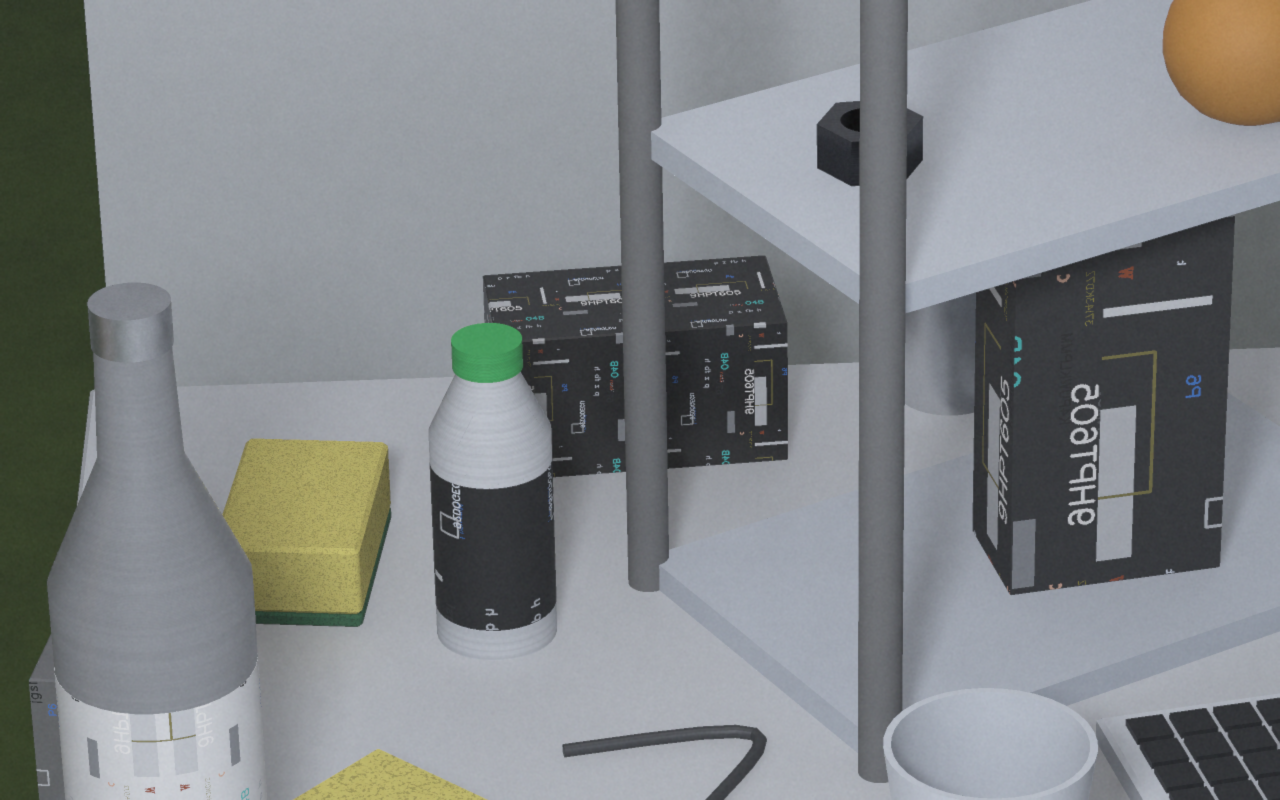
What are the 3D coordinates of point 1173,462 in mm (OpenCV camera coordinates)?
(230, 27, 2161)

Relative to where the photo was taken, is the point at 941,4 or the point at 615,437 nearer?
the point at 615,437

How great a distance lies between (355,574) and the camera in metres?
2.172

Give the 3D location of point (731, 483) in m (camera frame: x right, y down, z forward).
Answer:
(0.042, 0.038, 2.293)

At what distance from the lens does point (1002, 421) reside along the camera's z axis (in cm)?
215.0

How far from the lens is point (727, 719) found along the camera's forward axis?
2.114m

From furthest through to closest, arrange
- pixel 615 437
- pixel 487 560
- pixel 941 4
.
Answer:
pixel 941 4
pixel 615 437
pixel 487 560

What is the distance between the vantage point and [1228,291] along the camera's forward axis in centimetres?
212.7

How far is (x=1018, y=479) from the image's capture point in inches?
84.51

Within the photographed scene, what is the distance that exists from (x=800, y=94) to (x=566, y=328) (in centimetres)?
19.9

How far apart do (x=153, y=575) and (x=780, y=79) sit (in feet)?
2.768

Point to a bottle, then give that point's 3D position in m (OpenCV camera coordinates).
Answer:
(151, 592), at (-0.178, 0.070, 1.823)

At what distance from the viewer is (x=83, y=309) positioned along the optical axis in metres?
4.087

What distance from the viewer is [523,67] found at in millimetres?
2586

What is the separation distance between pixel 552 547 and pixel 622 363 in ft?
0.487

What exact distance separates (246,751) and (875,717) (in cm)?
30.3

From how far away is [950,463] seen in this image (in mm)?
2279
